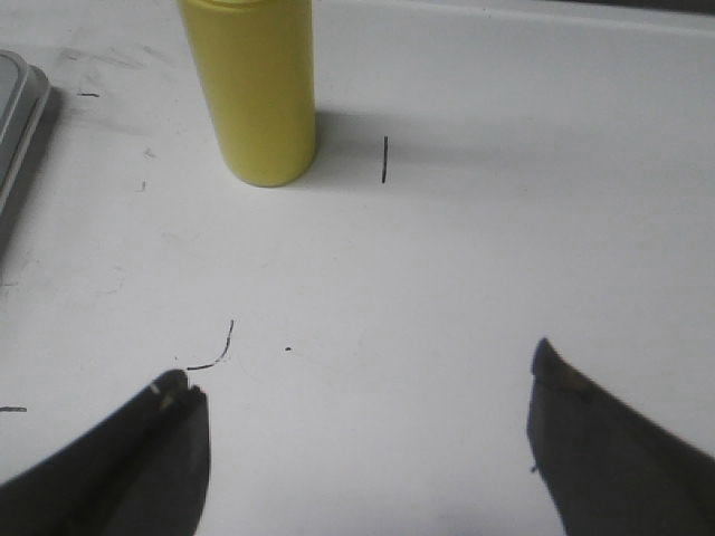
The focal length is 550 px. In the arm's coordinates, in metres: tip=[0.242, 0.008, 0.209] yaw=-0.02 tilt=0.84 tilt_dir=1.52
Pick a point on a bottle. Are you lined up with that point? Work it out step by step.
Bottle: pixel (251, 45)
Going straight down, the gripper lands at: (356, 489)
Offset right in the picture ≈ -0.045 m
Offset up in the picture ≈ 0.171 m
Picture right, in the arm's axes = (cos(yaw), sin(yaw)) = (cos(-0.02), sin(-0.02)) = (1.000, -0.020)
Picture up, in the arm's axes = (-sin(yaw), cos(yaw)) = (0.020, 1.000)
Move = offset right × picture right + offset up × picture up = -0.045 × (1.000, -0.020) + 0.171 × (0.020, 1.000) = (-0.042, 0.172) m
Goal = tip + move = (0.242, 0.008) + (-0.042, 0.172) = (0.200, 0.180) m
Distance to move = √((-0.042)² + 0.172²) = 0.177 m
Lined up (within 0.02 m)? 0.177 ≥ 0.02, so no
